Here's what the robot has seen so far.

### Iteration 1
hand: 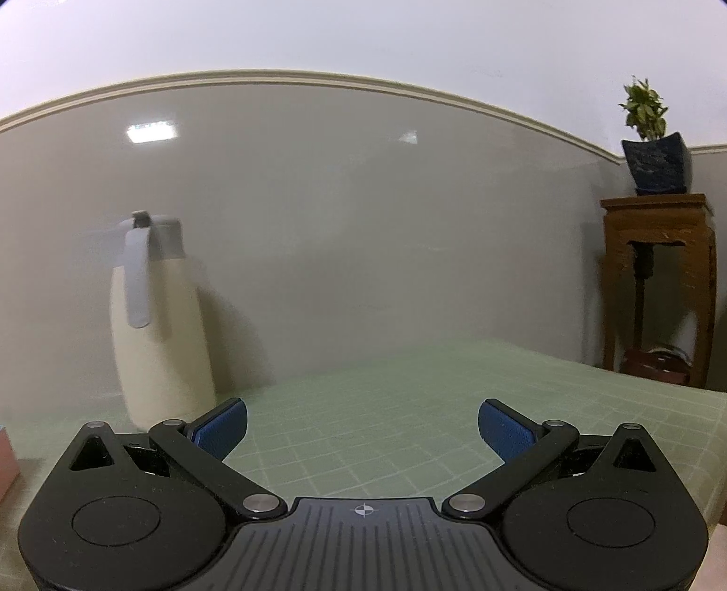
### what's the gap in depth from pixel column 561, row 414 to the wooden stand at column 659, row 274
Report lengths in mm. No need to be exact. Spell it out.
Five hundred fifty-two millimetres.


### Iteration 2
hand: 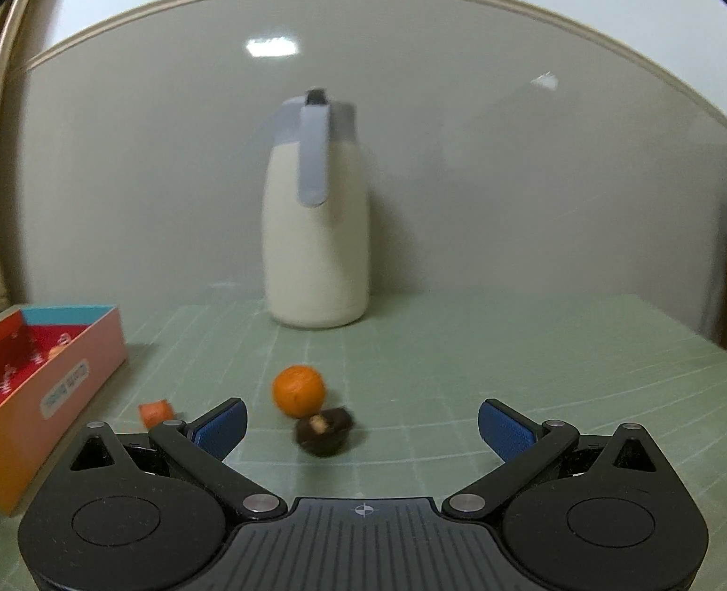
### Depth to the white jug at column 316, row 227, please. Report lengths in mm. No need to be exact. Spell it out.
Three hundred fifty-eight millimetres.

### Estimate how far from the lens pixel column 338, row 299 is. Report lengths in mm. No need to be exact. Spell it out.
Three hundred ninety-two millimetres.

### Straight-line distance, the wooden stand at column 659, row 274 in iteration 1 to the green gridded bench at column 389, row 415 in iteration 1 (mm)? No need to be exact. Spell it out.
One thousand one hundred twenty-eight millimetres.


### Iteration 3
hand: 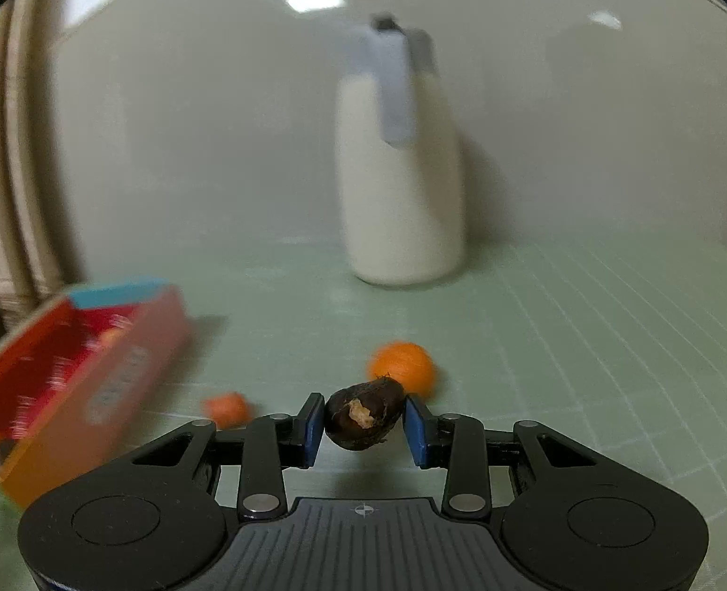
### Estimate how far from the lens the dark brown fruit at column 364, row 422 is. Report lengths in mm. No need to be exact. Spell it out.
One hundred fifteen millimetres.

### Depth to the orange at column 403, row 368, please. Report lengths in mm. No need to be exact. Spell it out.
One hundred eighty-eight millimetres.

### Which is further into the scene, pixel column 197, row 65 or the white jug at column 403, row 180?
Pixel column 197, row 65.

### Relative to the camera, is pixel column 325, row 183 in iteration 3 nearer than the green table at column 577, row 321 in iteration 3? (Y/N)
N.

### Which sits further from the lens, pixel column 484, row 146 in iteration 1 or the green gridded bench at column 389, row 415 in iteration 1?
Pixel column 484, row 146 in iteration 1.

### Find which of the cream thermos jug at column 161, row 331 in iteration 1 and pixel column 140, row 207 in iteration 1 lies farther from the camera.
Pixel column 140, row 207 in iteration 1.

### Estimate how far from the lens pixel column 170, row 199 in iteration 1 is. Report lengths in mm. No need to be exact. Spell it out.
Four hundred eighty-six millimetres.

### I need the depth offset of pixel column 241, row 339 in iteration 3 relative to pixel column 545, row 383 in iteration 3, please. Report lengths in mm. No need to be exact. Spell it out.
Ninety-one millimetres.

